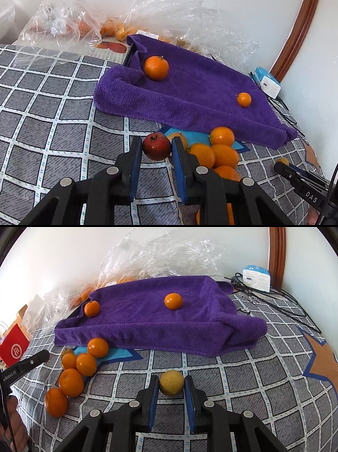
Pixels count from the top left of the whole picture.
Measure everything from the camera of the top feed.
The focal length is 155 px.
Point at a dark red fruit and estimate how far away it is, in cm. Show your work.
Pixel: (156, 146)
Edges: (144, 153), (169, 139)
Apparent size = √((169 − 144)² + (153 − 139)²) = 29 px
True size ≈ 2.1 cm
Distance = focal length × true size ÷ apparent size = 155 × 2.1 ÷ 29 = 11.2 cm
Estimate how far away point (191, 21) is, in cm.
40.5
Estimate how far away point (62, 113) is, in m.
0.152
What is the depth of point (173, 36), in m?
0.403
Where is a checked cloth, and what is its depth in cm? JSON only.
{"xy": [33, 115], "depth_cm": 13.3}
